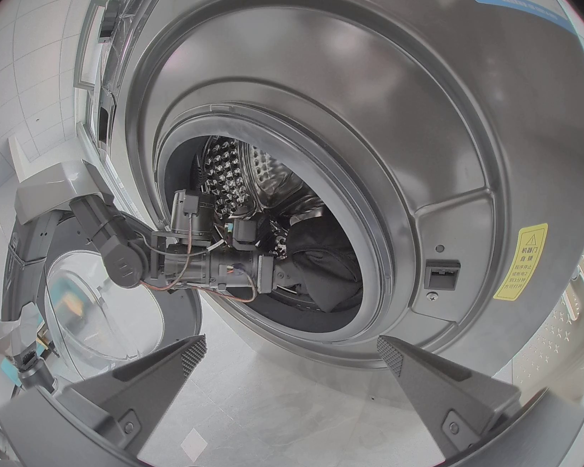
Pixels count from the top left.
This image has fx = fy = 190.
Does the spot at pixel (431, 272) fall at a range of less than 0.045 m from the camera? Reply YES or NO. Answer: NO
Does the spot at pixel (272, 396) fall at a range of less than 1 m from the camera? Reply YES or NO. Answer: YES
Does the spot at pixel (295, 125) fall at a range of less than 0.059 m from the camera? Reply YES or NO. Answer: NO
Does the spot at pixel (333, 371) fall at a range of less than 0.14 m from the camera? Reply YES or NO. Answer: NO
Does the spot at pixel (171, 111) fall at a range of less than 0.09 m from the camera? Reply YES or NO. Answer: NO
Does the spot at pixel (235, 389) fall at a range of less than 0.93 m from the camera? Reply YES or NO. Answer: YES
